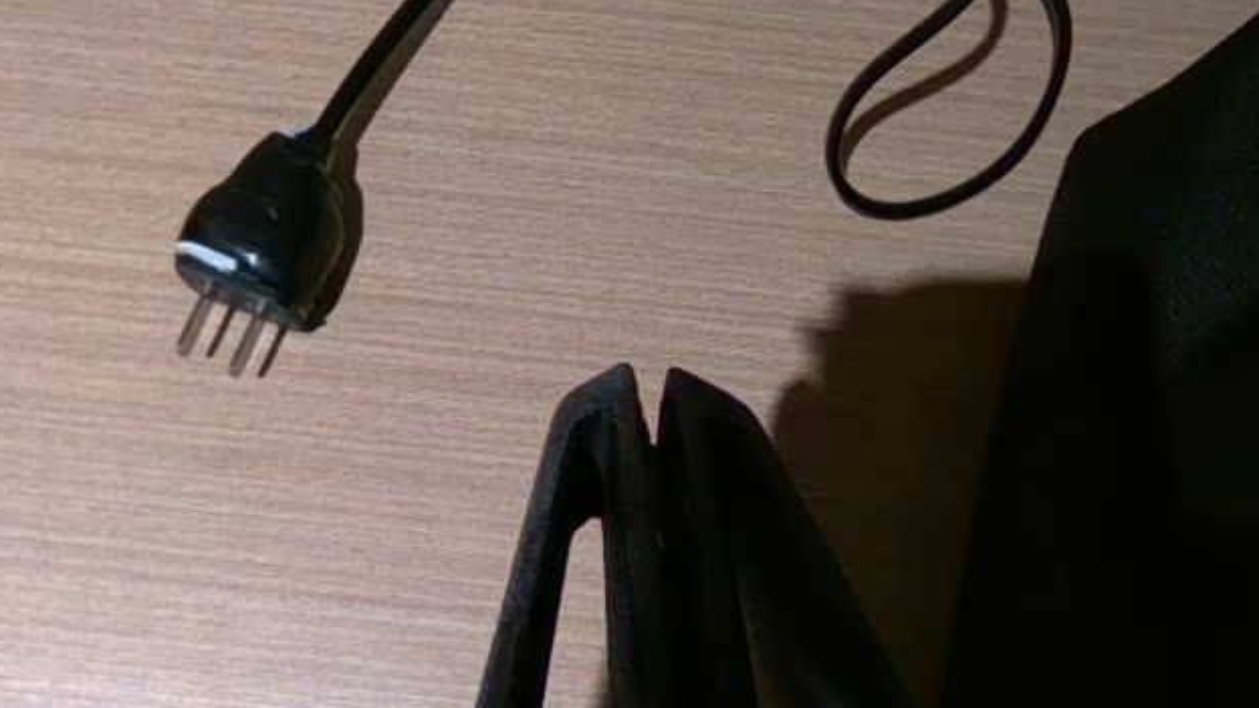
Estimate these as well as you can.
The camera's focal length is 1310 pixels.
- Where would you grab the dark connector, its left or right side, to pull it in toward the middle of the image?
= right
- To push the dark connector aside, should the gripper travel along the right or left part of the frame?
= left
